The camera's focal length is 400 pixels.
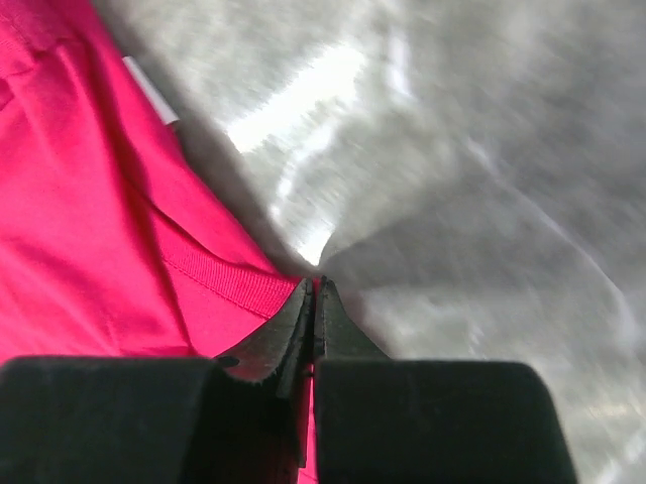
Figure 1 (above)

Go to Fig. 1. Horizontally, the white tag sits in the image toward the left.
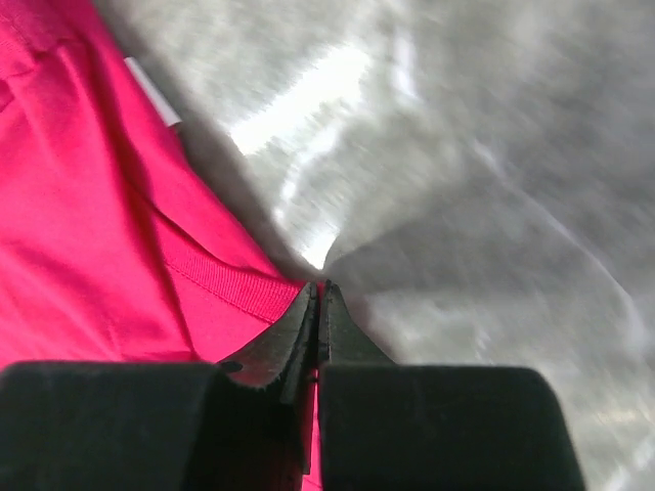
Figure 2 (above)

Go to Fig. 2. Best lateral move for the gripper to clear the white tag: right.
